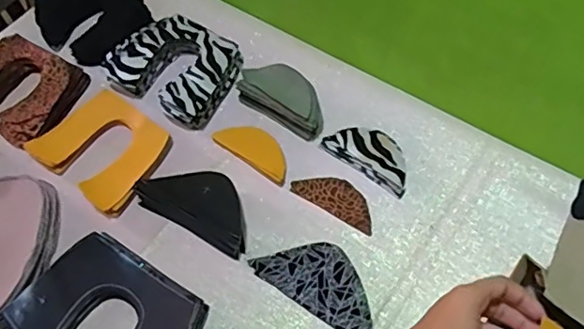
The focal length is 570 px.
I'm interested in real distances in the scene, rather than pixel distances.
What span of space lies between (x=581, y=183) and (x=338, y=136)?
281 mm

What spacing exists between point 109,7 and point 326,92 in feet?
1.152

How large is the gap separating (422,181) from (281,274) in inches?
7.91

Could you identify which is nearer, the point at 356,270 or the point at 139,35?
the point at 356,270

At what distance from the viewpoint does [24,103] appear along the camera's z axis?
0.759 m

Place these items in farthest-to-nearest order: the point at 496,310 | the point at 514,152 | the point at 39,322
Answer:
the point at 514,152
the point at 39,322
the point at 496,310

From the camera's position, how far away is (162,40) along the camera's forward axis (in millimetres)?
771

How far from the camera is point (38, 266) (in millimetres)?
625

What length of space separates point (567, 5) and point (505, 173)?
0.679 ft

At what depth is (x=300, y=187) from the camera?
67.8 cm

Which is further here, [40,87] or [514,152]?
[40,87]

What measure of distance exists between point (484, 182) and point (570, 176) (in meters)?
0.095

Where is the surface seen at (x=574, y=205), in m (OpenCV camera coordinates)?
(0.311, 0.045, 0.626)

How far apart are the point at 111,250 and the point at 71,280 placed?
0.050 metres

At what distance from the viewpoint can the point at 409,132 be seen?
2.358 ft

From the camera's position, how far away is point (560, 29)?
55.9cm

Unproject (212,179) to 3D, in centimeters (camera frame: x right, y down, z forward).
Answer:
(-9.4, 1.7, 67.1)

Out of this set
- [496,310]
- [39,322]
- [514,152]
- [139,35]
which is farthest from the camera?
[139,35]

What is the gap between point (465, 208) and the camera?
65.2 centimetres

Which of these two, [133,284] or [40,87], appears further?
[40,87]

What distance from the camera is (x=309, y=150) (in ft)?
2.308

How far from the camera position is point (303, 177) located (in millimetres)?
685

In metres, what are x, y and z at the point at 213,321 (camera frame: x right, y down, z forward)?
(-0.084, 0.168, 0.605)
